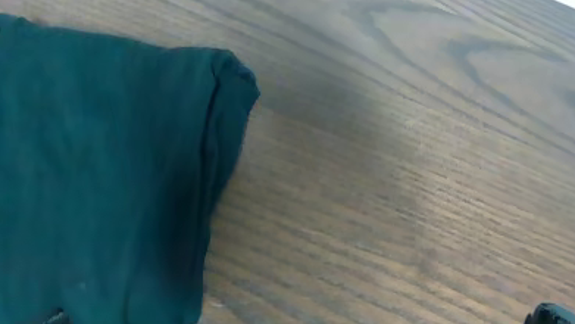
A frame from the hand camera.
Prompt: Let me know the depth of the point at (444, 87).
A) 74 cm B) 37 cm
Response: B)

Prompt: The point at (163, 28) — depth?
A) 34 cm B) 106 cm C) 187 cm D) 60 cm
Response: A)

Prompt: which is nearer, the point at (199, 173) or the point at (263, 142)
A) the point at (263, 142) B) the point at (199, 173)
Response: B)

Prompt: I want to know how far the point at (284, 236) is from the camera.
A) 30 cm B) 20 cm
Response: A)

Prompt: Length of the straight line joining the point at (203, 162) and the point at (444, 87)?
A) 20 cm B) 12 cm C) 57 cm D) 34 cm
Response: A)

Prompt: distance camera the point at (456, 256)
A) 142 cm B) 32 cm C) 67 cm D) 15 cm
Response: B)

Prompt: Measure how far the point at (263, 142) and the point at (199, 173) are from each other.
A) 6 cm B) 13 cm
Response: A)

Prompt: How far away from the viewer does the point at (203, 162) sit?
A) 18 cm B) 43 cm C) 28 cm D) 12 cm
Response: C)

